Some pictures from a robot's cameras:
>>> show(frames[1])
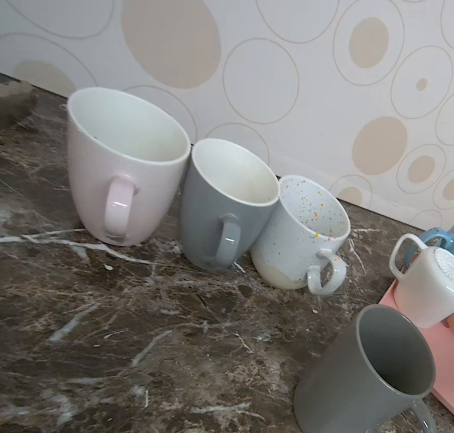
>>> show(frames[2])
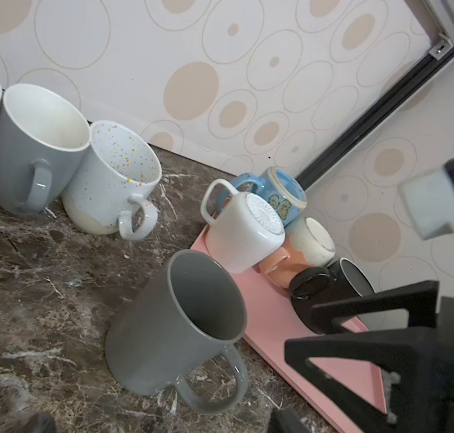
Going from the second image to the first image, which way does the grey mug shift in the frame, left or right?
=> right
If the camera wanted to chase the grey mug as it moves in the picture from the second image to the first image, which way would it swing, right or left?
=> right
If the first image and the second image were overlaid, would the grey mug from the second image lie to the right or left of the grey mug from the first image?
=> left
